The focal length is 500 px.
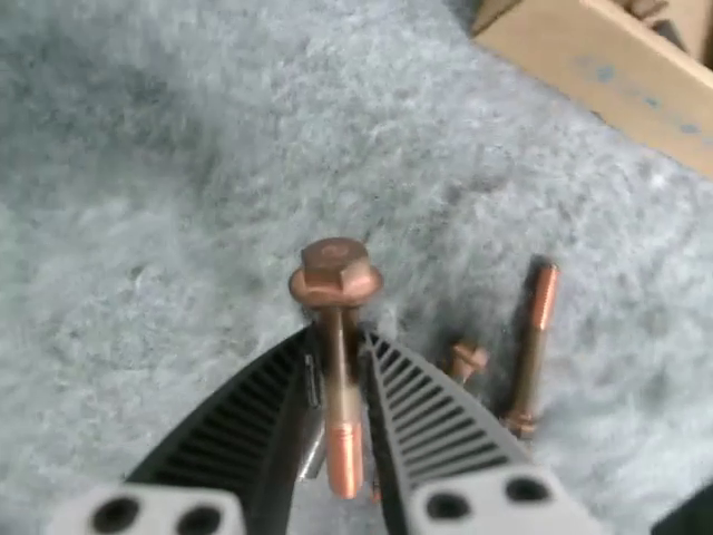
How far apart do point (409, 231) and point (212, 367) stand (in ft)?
0.303

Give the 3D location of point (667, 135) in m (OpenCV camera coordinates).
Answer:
(0.130, -0.056, 0.211)

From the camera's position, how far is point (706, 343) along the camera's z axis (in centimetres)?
23.5

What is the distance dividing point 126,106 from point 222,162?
1.46 inches

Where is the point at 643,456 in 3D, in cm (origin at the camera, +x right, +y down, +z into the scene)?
(13.0, 8.5, 22.8)

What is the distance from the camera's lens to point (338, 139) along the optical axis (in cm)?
19.5

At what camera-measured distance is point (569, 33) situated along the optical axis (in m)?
0.175

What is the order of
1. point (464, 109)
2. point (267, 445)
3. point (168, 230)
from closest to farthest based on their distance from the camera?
point (267, 445)
point (168, 230)
point (464, 109)

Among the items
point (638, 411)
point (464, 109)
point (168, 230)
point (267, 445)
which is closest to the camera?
point (267, 445)

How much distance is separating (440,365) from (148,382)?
0.113m

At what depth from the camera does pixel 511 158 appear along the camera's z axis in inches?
8.33

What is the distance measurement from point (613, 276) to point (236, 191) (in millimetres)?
166

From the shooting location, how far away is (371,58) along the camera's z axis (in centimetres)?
19.7

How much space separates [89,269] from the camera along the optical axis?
6.98 inches

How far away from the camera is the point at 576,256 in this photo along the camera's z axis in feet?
0.722

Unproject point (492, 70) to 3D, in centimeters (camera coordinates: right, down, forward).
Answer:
(5.6, -8.1, 20.8)

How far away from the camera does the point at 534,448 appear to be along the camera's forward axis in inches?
8.55

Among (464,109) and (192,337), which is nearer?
(192,337)

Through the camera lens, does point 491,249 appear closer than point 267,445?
No

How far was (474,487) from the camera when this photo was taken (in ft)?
0.241

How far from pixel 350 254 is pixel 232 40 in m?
0.121

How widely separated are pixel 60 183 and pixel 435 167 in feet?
0.452

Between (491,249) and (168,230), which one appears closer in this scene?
(168,230)
